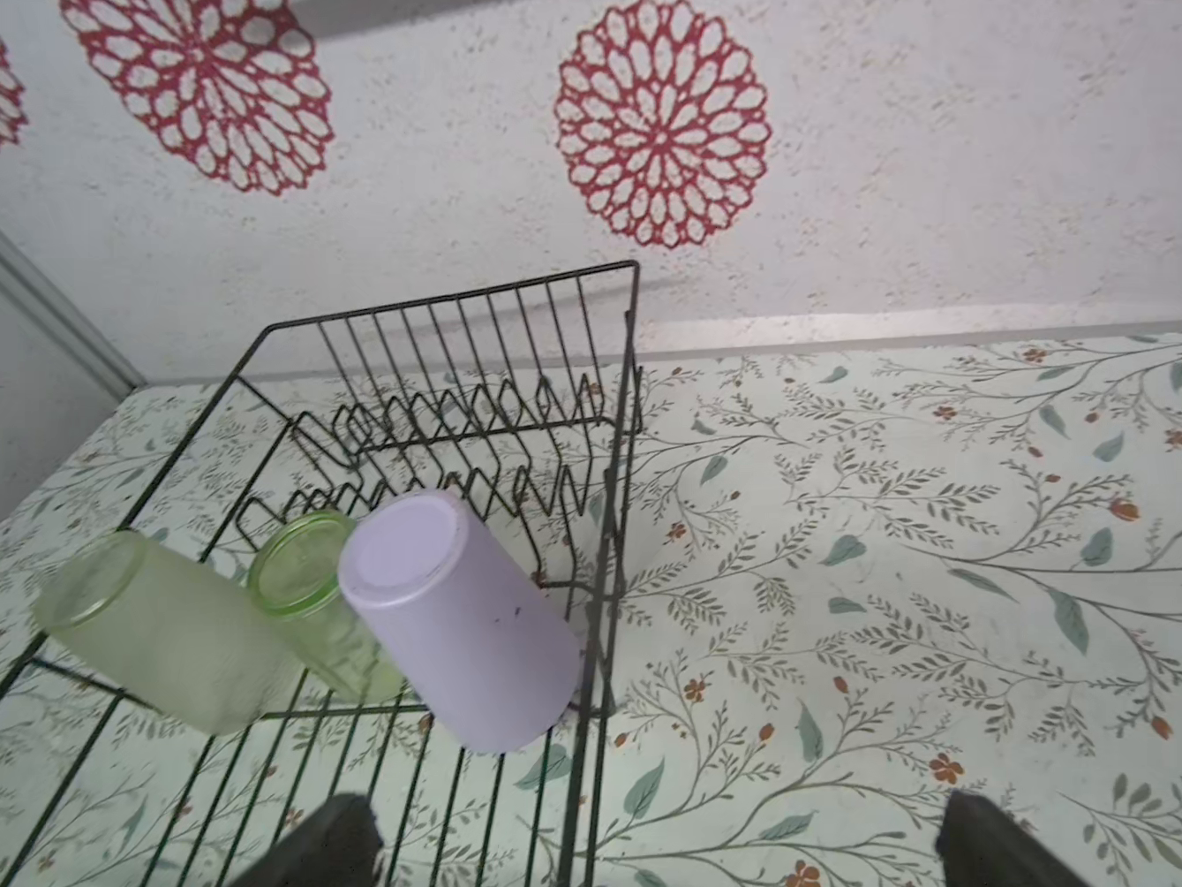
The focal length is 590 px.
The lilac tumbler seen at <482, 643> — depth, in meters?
0.274 m.

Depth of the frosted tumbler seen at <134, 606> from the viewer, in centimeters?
30.9 cm.

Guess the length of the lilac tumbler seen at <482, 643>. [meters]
0.142 m.

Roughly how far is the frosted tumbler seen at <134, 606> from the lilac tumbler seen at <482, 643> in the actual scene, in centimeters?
19.6 cm.

